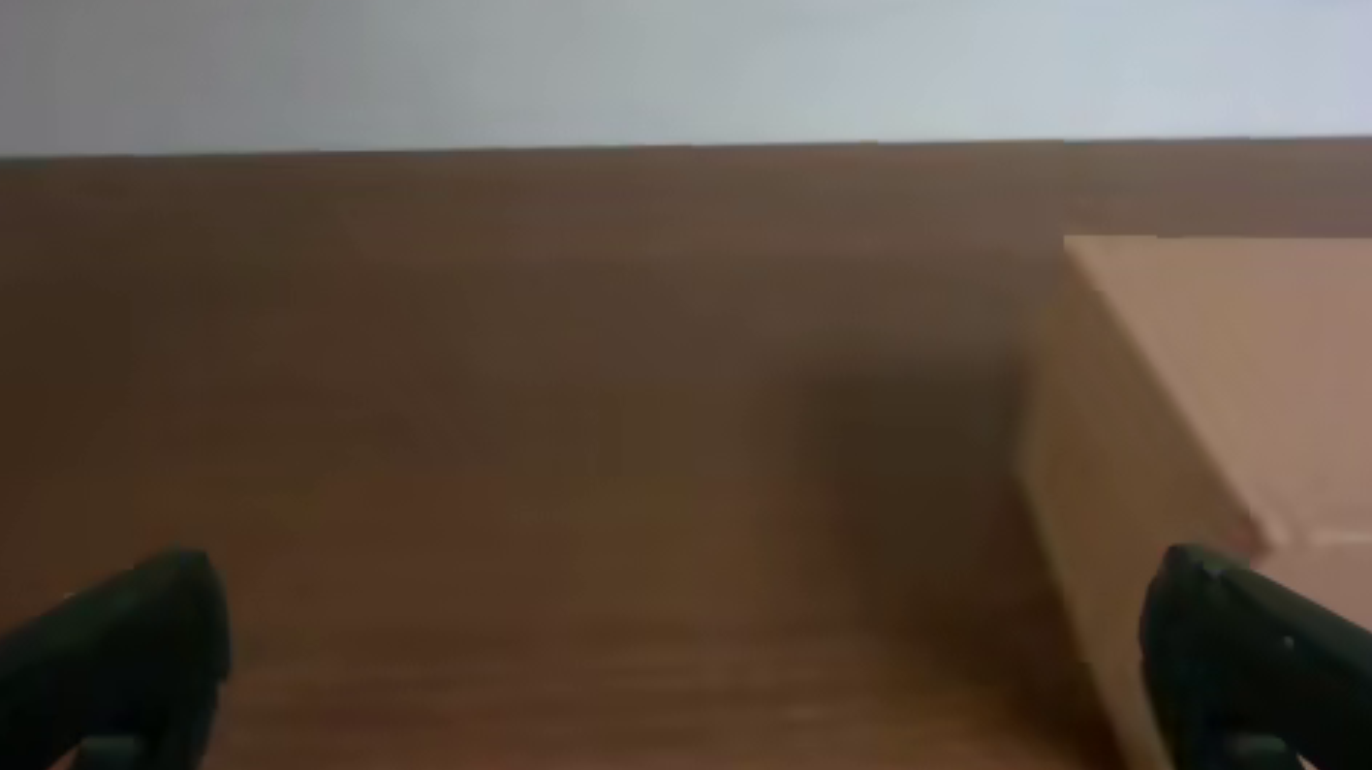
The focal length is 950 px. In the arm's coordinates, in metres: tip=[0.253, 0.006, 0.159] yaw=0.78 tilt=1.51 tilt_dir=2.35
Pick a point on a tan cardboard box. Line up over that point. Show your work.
Tan cardboard box: pixel (1326, 405)
Spot straight below the gripper: below the image
Gap right in the image ≈ 0.151 m
Gap up in the image ≈ 0.111 m
Image right, in the arm's axes = (cos(yaw), sin(yaw)) = (cos(0.78), sin(0.78)) = (0.711, 0.703)
Image up, in the arm's axes = (-sin(yaw), cos(yaw)) = (-0.703, 0.711)
Move = gap right × image right + gap up × image up = 0.151 × (0.711, 0.703) + 0.111 × (-0.703, 0.711) = (0.029, 0.185) m
New position = tip + move = (0.253, 0.006) + (0.029, 0.185) = (0.282, 0.191) m
Length of the move = √(0.029² + 0.185²) = 0.187 m
Already lined up (within 0.02 m)? 0.187 ≥ 0.02, so no
